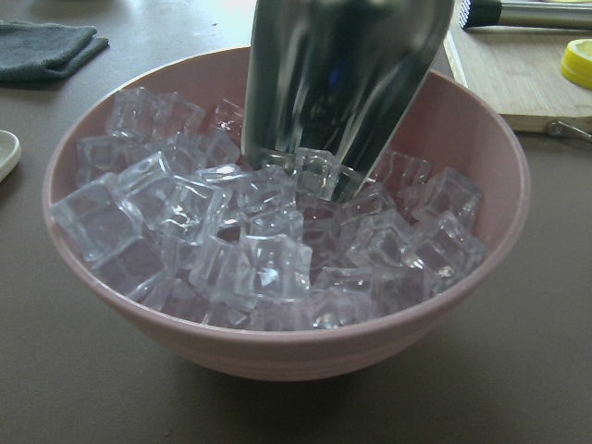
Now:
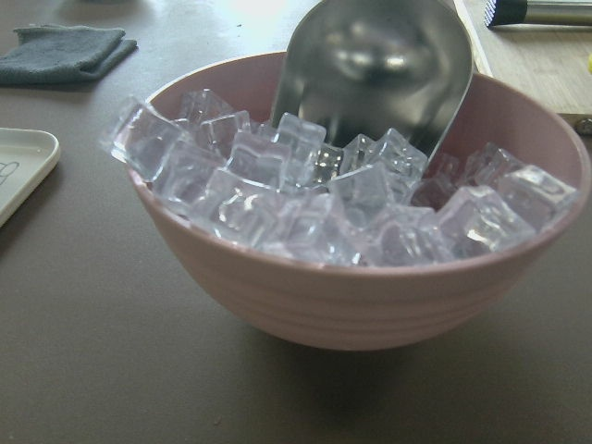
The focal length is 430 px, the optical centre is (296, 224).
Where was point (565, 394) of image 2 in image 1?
[525, 401]
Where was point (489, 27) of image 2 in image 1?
[464, 28]
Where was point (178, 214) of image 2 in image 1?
moved
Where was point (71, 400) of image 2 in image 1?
[16, 411]
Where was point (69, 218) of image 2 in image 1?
[27, 221]
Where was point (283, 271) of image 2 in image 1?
moved
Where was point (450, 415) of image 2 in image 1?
[408, 424]
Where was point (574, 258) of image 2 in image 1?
[540, 262]
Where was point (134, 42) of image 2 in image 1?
[105, 40]
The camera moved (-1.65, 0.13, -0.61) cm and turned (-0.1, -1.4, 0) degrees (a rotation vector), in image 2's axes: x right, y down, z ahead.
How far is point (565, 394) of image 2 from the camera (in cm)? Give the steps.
Match in image 1: (525, 401)
Lens distortion: small
Without the rotation = (525, 401) rotated by (0.1, 1.4, 0) degrees = (538, 403)
Parallax in x = 538 − 565 = -27 px
Pixels from centre = 538 − 296 = 242 px
Depth = (focal length × move right − pixels from centre × move ahead) / parallax = (430 × (-1.65) − 242 × (-0.61)) / (-27) = (-709.5 − (-147.62)) / (-27) = -561.88 / (-27) = 20.8 cm
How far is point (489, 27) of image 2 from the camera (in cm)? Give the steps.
Match in image 1: (464, 28)
Lens distortion: small
Without the rotation = (464, 28) rotated by (0.1, 1.4, 0) degrees = (476, 25)
Parallax in x = 476 − 489 = -13 px
Pixels from centre = 476 − 296 = 180 px
Depth = (focal length × move right − pixels from centre × move ahead) / parallax = (430 × (-1.65) − 180 × (-0.61)) / (-13) = (-709.5 − (-109.8)) / (-13) = -599.7 / (-13) = 46.1 cm
